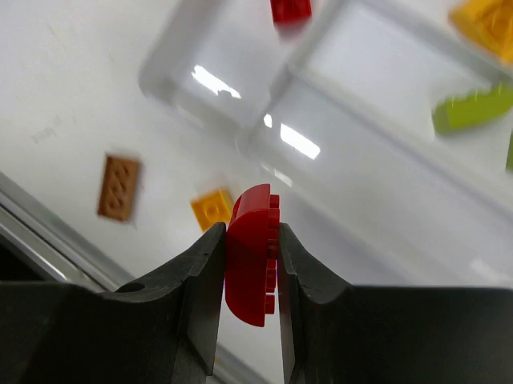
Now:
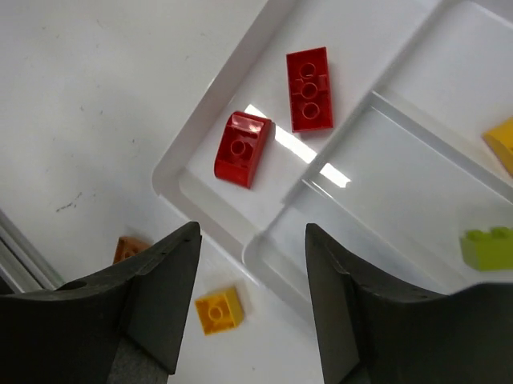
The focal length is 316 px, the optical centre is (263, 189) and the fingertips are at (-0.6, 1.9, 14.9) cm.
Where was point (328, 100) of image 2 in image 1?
out of view
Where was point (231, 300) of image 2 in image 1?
[226, 196]
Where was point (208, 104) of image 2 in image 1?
out of view
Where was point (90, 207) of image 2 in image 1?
[71, 133]
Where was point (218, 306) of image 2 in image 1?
[214, 204]
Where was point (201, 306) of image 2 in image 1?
[197, 206]
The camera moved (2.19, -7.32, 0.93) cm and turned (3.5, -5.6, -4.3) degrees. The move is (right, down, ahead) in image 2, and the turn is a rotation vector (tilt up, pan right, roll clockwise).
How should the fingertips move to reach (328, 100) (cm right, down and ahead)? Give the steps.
In image 1: out of view, so can't triangulate
Depth ≈ 24.1 cm
Right of the camera = (x − centre x) × depth ÷ focal length = (328 − 263) × 24.1 ÷ 316 = 5.0 cm
Down from the camera = (y − centre y) × depth ÷ focal length = (100 − 189) × 24.1 ÷ 316 = -6.8 cm
From the fingertips = (right, down, depth) − fingertips = (5.0, -6.8, 24.1) − (-0.6, 1.9, 14.9) = (5.6, -8.7, 9.2) cm
Between the fingers? no
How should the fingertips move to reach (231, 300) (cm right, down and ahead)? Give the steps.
In image 1: (226, 196)
Lens distortion: small
With the camera's turn undone = (226, 196) rotated by (-3.5, 5.6, 4.3) degrees = (256, 214)
Disparity in y = 214 − 300 = -86 px
Pixels from centre = 214 − 189 = 25 px
Depth = (focal length × move down − pixels from centre × move ahead) ÷ disparity = (316 × (-7.32) − 25 × 0.93) ÷ (-86) = (-2313.12 − 23.25) ÷ (-86) = -2336.37 ÷ (-86) = 27.2 cm
Right of the camera = (x − centre x) × depth ÷ focal length = (231 − 263) × 27.2 ÷ 316 = -2.8 cm
Down from the camera = (y − centre y) × depth ÷ focal length = (300 − 189) × 27.2 ÷ 316 = 9.6 cm
From the fingertips = (right, down, depth) − fingertips = (-2.8, 9.6, 27.2) − (-0.6, 1.9, 14.9) = (-2.2, 7.7, 12.3) cm
Between the fingers? no
